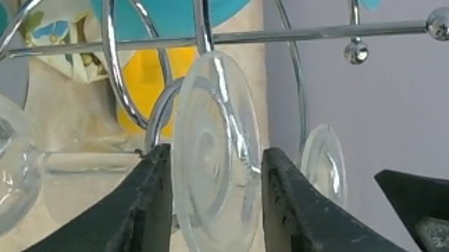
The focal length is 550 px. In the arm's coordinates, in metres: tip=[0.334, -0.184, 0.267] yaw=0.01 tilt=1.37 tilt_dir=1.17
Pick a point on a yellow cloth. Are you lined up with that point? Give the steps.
Yellow cloth: at (142, 74)
Where the gripper would land if lowered vertically: (202, 161)
Offset right in the image ≈ 0.230 m, ignoring height (the point only appears left of the landing spot because of the viewpoint)
Offset up in the image ≈ 0.108 m
Image right, in the arm's axes = (cos(yaw), sin(yaw)) = (cos(0.01), sin(0.01)) = (1.000, 0.010)
Image up, in the arm's axes = (-sin(yaw), cos(yaw)) = (-0.010, 1.000)
Move = offset right × image right + offset up × image up = 0.230 × (1.000, 0.010) + 0.108 × (-0.010, 1.000) = (0.229, 0.110) m
Target = tip + move = (0.334, -0.184) + (0.229, 0.110) = (0.563, -0.074) m
Length of the move = √(0.229² + 0.110²) = 0.254 m
Lined up (within 0.02 m)? 0.254 ≥ 0.02, so no
